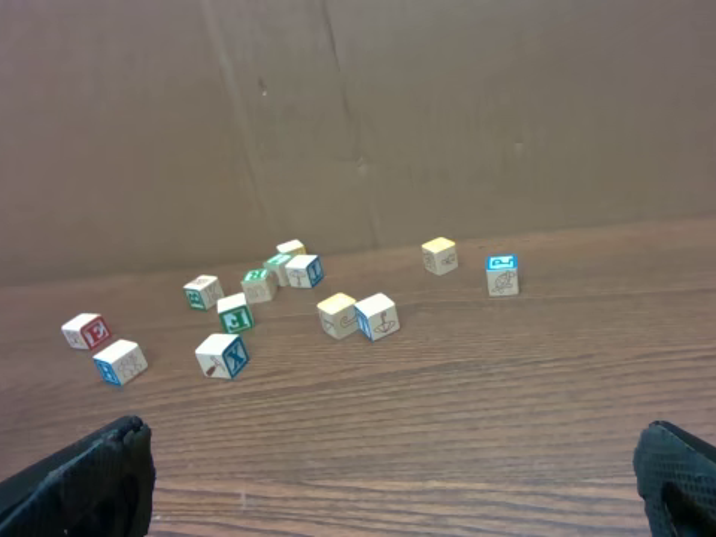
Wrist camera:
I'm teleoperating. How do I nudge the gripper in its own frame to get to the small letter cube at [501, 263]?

It's 9.3 cm to the right, 12.6 cm down and 36.9 cm forward in the gripper's frame.

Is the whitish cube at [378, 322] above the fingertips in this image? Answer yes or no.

Yes.

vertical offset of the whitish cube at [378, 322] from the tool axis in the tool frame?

The up/down offset of the whitish cube at [378, 322] from the tool axis, in the tool frame, is 16.5 cm down.

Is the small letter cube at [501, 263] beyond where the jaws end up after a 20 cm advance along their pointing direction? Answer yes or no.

Yes

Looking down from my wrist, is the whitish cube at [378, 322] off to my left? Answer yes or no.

Yes

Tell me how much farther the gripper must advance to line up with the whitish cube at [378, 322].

Something like 31.8 cm.

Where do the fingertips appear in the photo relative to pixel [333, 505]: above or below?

The fingertips appear above pixel [333, 505] in the photo.

